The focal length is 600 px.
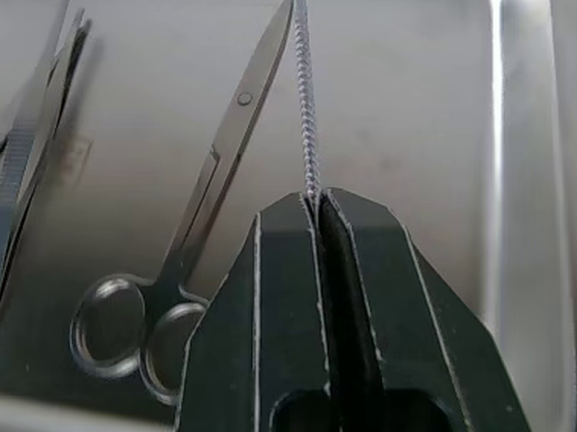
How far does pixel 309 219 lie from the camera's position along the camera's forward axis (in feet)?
0.272

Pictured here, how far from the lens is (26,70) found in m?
0.207

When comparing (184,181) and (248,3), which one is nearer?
(184,181)

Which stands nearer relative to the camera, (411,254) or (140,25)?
(411,254)

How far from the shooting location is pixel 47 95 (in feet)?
0.654

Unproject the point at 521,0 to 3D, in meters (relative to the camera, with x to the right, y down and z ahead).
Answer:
(0.071, -0.066, 0.180)

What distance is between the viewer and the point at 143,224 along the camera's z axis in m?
0.170

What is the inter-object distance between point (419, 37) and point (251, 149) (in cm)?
6.6

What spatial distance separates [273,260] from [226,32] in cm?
14.7

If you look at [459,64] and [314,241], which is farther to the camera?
[459,64]

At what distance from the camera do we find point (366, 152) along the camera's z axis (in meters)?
0.172

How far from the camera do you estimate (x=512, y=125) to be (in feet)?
0.554

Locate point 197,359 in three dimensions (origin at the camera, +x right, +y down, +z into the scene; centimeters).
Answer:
(-1.0, 1.5, 6.2)

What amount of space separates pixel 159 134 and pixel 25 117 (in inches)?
2.00

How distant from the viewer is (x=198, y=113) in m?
0.186

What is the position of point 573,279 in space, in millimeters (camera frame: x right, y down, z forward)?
(61, 13, 131)

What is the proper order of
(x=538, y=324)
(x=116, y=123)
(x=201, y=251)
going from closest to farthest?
1. (x=538, y=324)
2. (x=201, y=251)
3. (x=116, y=123)

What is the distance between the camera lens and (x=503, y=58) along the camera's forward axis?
0.181 m

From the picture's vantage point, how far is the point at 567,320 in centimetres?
13.1

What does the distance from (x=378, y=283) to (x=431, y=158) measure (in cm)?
10.7

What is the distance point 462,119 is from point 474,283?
0.050 metres

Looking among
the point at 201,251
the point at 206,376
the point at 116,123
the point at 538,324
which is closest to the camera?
the point at 206,376

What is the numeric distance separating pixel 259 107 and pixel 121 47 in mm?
60
